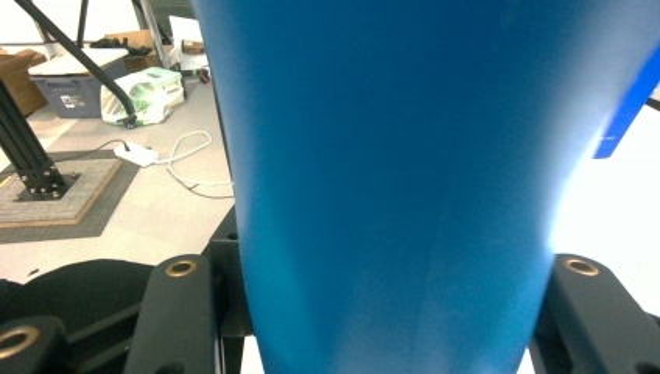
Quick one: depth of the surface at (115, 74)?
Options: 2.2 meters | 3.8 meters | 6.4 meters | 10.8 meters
2.2 meters
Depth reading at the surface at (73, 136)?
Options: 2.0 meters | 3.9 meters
2.0 meters
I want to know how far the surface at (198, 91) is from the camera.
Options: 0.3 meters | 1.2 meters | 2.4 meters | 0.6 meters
2.4 meters
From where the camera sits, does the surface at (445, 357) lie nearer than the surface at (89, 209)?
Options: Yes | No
Yes
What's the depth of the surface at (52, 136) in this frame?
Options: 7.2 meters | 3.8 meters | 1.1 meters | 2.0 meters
2.0 meters
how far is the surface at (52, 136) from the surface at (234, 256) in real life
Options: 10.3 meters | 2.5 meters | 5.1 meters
2.5 meters
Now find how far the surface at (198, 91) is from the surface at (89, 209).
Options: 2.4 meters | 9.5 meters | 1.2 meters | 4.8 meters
1.2 meters
